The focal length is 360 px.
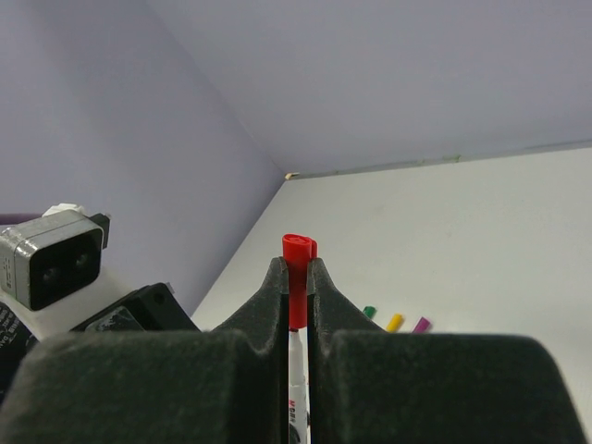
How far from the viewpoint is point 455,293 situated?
501 millimetres

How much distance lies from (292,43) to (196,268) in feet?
1.83

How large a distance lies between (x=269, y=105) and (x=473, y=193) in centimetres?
50.9

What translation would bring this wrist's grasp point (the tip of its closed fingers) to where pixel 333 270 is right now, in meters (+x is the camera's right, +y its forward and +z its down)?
(0.059, 0.528, 0.065)

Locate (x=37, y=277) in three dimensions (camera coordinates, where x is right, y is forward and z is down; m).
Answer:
(-0.132, 0.179, 0.025)

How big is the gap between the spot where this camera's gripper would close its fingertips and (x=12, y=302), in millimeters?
154

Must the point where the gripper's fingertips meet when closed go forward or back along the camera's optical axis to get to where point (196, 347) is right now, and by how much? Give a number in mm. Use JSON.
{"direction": "back", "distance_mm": 115}

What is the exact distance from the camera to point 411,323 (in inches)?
20.09

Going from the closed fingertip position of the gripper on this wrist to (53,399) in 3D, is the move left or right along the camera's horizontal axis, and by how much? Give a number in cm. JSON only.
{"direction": "left", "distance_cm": 2.1}

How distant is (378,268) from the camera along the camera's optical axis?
24.15 inches

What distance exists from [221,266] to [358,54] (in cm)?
60.0

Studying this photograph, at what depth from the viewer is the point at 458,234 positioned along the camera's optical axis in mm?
567

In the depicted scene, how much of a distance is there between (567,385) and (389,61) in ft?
1.74

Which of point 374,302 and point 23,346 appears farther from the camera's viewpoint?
point 374,302

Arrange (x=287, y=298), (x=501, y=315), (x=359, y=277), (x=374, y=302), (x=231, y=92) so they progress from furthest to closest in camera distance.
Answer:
(x=231, y=92)
(x=359, y=277)
(x=374, y=302)
(x=501, y=315)
(x=287, y=298)

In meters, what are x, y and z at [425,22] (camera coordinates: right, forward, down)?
(0.187, 0.543, -0.309)

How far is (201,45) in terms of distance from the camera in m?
0.82

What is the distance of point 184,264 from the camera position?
879 mm

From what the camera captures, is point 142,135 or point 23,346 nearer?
point 23,346

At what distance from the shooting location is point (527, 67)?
0.52 meters

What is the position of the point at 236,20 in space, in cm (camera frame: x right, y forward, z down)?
(-13.1, 71.5, -40.9)

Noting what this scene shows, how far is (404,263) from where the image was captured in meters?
0.59

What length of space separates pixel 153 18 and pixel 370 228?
2.189 ft

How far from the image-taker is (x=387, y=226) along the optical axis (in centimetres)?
67.3

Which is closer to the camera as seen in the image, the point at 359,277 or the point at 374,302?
the point at 374,302

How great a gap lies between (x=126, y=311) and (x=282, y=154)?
0.84 metres

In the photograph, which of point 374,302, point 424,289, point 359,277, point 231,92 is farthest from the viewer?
point 231,92
